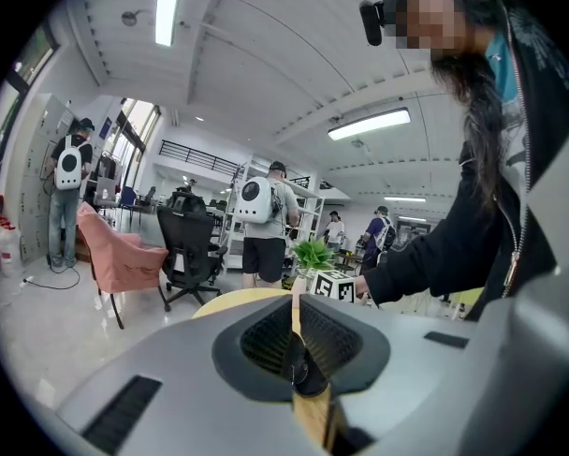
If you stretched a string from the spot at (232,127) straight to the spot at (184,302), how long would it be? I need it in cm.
They're about 341 centimetres apart.
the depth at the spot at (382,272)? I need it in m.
0.28 metres or so.
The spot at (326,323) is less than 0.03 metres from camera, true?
No
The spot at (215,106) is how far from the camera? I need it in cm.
Close to 204 centimetres.
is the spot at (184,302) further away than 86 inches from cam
No
